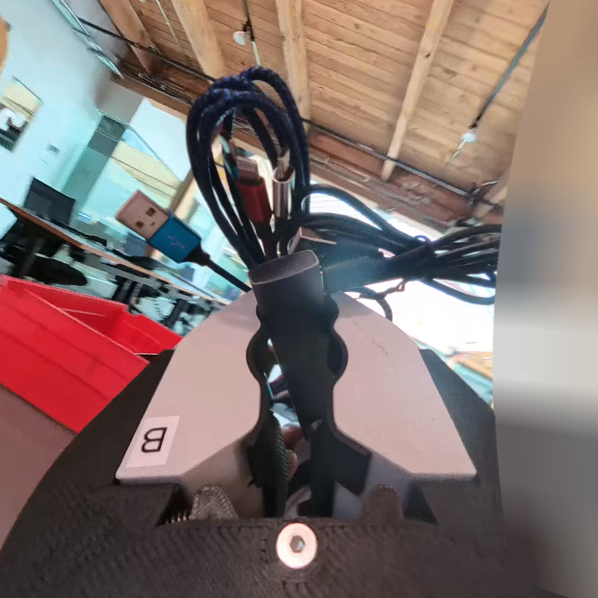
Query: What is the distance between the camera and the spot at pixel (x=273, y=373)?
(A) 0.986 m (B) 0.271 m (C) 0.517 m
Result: C
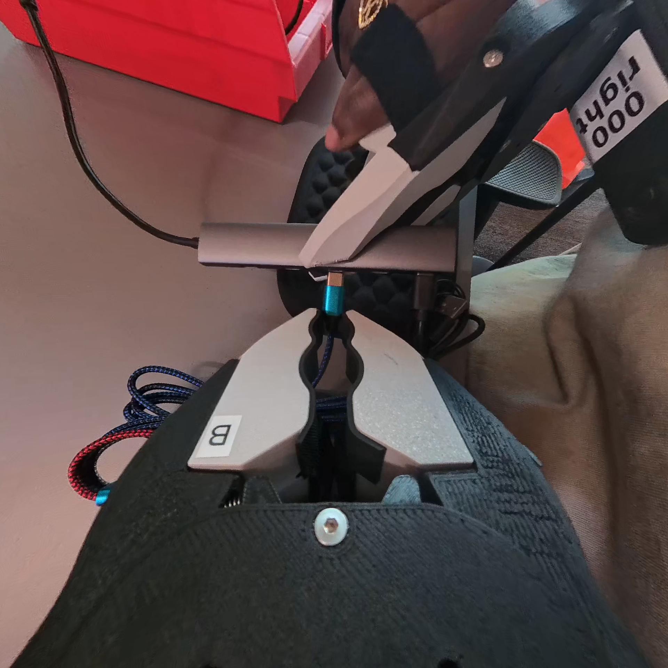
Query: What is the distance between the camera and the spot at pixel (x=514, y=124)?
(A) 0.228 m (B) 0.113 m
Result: B
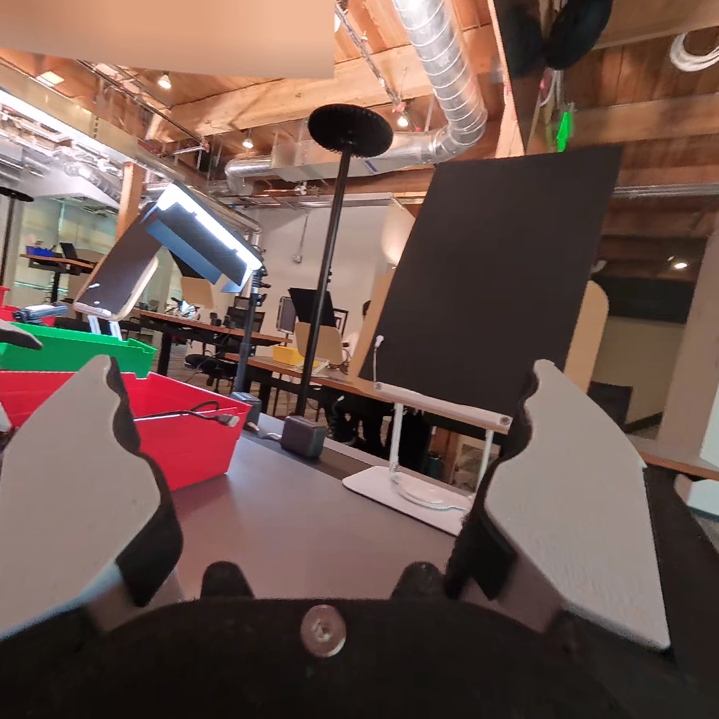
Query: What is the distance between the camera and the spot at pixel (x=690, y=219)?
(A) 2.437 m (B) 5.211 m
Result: B
